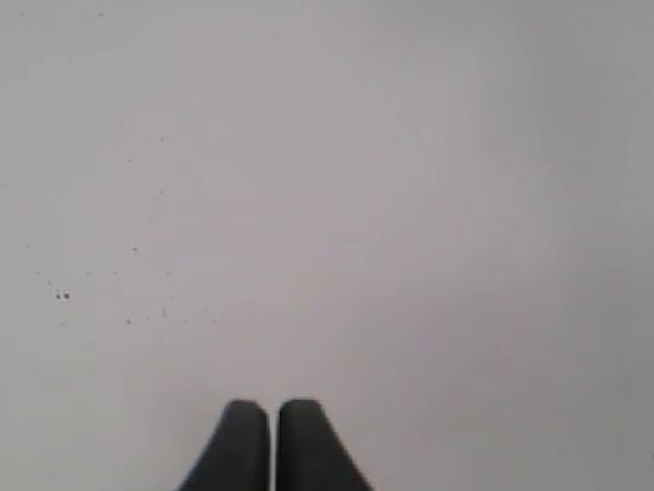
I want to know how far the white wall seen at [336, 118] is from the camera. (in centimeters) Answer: About 60.8 cm.
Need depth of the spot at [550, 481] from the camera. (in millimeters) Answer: About 663 mm.
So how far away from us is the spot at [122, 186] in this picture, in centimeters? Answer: About 64.8 cm.
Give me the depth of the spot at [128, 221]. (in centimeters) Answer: About 65.6 cm.
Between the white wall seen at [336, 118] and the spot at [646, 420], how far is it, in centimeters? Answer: About 32.0 cm.
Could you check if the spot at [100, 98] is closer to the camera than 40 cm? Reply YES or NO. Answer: NO.
